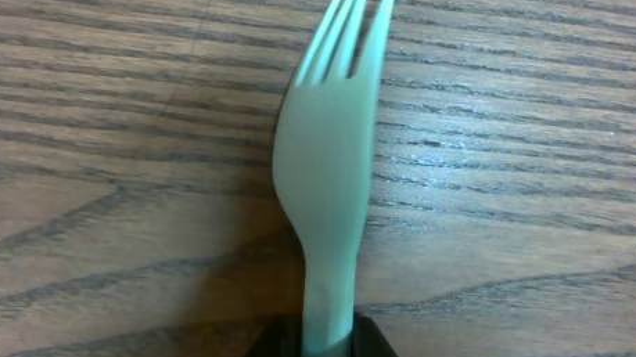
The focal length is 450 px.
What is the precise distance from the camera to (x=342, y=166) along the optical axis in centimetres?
9.5

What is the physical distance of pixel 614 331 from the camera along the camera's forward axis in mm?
98

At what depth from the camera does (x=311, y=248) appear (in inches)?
3.72

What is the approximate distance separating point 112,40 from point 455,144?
8.0cm

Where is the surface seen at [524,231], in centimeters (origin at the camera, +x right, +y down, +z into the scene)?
(4.6, 1.2, 9.9)

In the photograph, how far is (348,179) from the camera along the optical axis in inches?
3.75

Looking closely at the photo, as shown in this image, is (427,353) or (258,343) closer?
(258,343)

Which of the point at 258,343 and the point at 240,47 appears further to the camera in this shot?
the point at 240,47

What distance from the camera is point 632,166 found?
0.325ft

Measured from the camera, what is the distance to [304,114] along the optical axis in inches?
3.81

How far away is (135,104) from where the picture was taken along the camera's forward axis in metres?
0.100

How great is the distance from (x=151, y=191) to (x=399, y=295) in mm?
59

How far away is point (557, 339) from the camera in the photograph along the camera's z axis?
0.099 metres

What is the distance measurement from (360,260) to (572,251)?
0.155 ft

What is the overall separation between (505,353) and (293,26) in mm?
86

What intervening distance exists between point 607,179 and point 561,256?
20 mm

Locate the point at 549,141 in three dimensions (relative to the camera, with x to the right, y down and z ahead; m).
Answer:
(0.052, -0.008, 0.099)

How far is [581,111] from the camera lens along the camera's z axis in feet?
0.326

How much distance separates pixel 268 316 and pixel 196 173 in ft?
0.115

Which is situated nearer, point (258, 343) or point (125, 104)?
point (258, 343)

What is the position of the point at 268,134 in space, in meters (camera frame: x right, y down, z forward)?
(-0.011, -0.010, 0.100)
